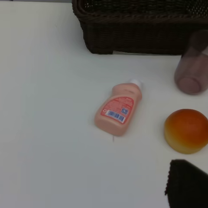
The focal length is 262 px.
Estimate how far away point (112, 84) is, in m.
0.498
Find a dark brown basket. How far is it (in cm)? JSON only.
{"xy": [142, 30], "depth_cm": 48.2}
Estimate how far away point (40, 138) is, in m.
0.424
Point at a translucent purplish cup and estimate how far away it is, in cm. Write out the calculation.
Location: (195, 65)
Opposite edges: (192, 34), (192, 94)
Apparent size = 94 − 34 = 60 px
Physical size ≈ 10.6 cm
Distance = focal length × physical size ÷ apparent size = 262 × 10.6 ÷ 60 = 46.3 cm
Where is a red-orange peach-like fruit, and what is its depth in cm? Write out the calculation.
Location: (187, 130)
Opposite edges: (187, 109), (187, 154)
Apparent size = 154 − 109 = 45 px
Physical size ≈ 7.0 cm
Distance = focal length × physical size ÷ apparent size = 262 × 7.0 ÷ 45 = 40.8 cm
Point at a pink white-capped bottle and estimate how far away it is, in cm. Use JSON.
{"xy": [118, 108], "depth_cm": 42.5}
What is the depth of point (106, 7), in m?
0.605
